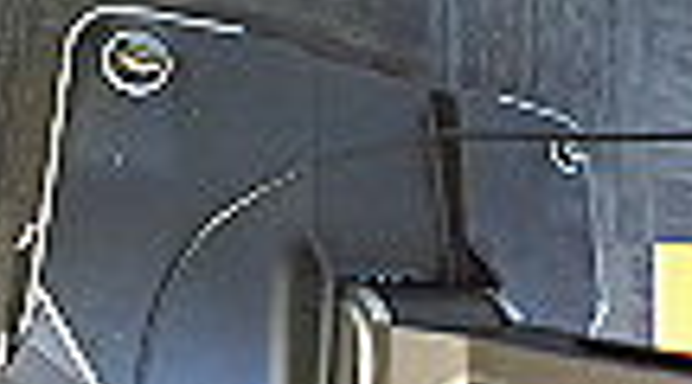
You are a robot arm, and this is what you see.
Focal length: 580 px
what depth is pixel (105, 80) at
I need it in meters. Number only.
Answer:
0.480
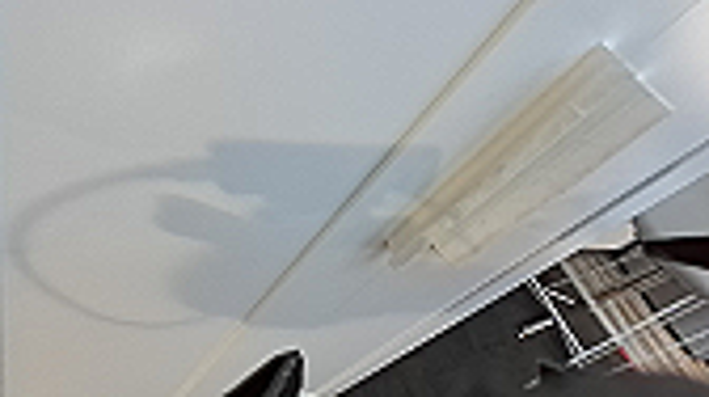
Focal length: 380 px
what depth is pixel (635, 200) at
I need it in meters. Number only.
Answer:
0.486
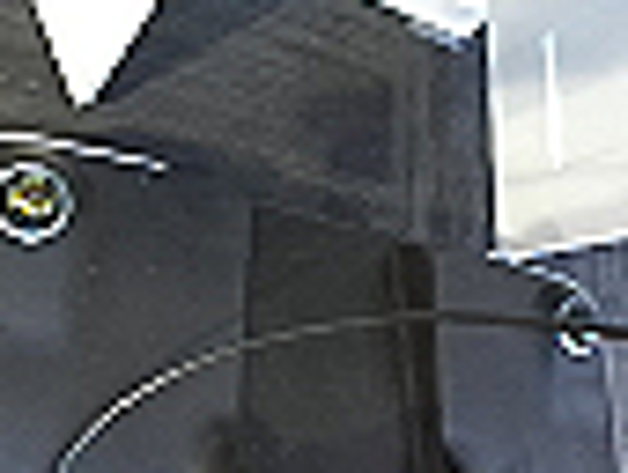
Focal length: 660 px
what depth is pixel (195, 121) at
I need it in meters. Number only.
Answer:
0.818
